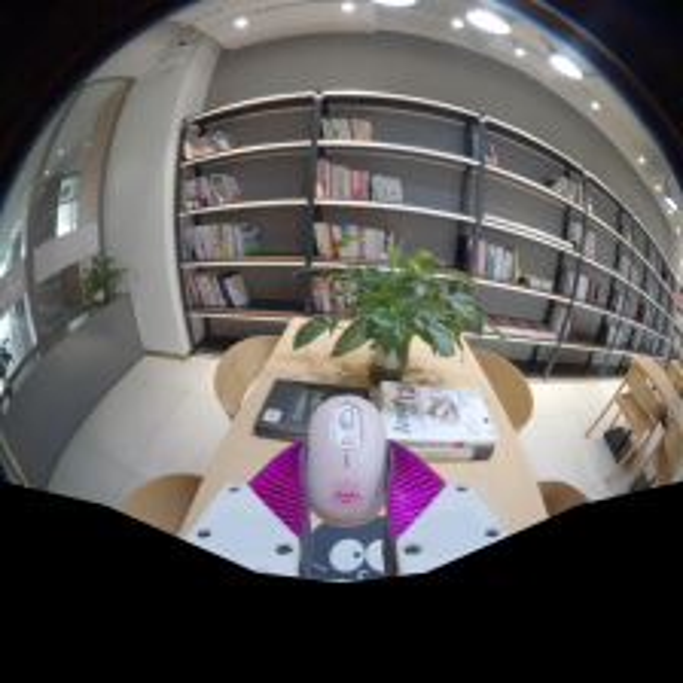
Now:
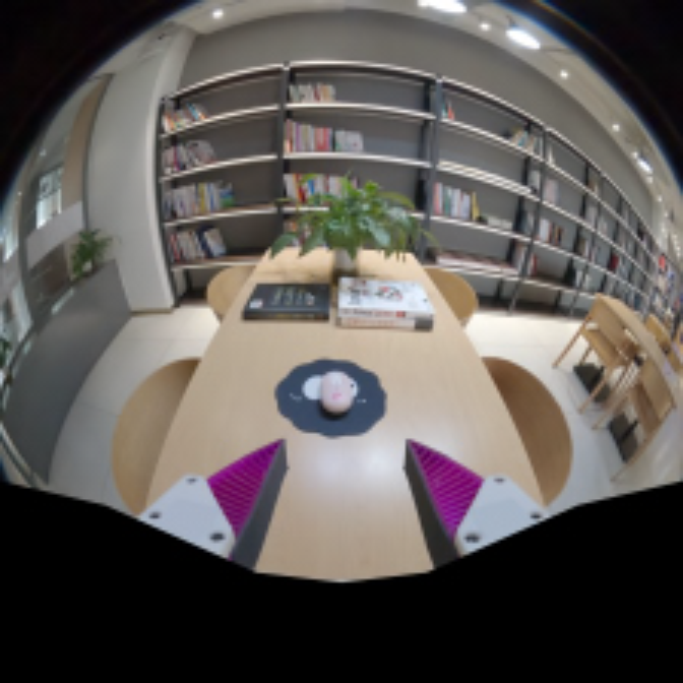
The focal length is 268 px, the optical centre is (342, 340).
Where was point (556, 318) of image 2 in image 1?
[587, 380]
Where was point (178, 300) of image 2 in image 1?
[194, 347]
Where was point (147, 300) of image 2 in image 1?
[162, 342]
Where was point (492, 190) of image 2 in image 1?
[533, 246]
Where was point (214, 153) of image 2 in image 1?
[239, 191]
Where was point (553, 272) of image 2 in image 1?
[587, 331]
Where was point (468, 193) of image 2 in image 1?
[510, 251]
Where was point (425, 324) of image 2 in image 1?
[484, 453]
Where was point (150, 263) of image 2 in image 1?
[167, 305]
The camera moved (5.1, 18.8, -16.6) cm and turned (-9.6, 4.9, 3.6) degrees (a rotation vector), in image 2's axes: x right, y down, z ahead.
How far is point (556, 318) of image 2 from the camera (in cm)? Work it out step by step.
Same point in image 1: (587, 380)
Lens distortion: too large to triangulate
Depth ≈ 243.2 cm
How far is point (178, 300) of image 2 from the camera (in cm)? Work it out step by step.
Same point in image 1: (194, 347)
Lens distortion: too large to triangulate
Depth ≈ 226.7 cm
